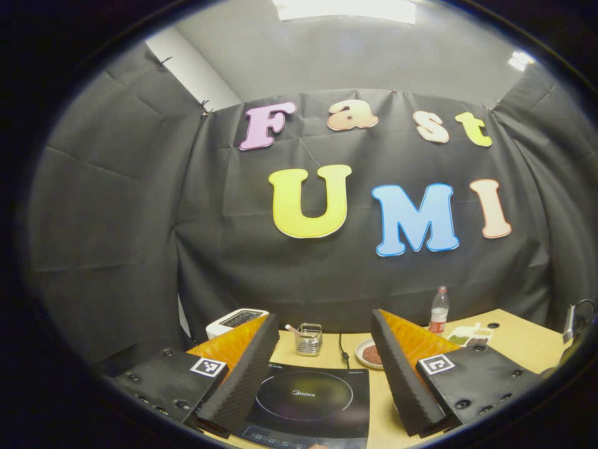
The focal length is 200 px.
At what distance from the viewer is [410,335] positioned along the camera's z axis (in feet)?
0.296

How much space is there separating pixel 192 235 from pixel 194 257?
12.0cm

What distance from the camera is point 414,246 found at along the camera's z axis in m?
0.660

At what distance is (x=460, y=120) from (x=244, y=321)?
1.590 metres

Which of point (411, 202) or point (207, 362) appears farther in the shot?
point (411, 202)

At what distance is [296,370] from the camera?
0.387 m

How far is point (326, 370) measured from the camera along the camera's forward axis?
0.383m

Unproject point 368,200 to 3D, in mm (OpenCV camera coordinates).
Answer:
(274, -109, 749)

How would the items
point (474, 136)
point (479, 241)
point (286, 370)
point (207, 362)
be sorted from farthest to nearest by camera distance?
point (474, 136)
point (479, 241)
point (286, 370)
point (207, 362)

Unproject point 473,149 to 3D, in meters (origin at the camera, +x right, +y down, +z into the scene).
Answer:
(0.919, -0.475, 0.685)

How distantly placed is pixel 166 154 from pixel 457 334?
1640 mm

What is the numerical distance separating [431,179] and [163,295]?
133.5cm

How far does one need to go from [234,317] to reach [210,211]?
22.58 inches

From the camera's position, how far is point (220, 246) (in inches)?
33.14

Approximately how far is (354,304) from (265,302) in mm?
368

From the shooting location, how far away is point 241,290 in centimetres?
80.5

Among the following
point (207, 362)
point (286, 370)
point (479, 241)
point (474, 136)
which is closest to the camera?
point (207, 362)

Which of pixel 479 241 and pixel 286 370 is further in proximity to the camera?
pixel 479 241

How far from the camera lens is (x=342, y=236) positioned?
2.404 ft

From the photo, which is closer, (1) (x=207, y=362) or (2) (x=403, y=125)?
(1) (x=207, y=362)

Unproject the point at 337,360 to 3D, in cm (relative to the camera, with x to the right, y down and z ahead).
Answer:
(10.9, 49.0, 48.2)

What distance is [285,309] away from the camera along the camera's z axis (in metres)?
0.755

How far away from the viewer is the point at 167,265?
2.559ft
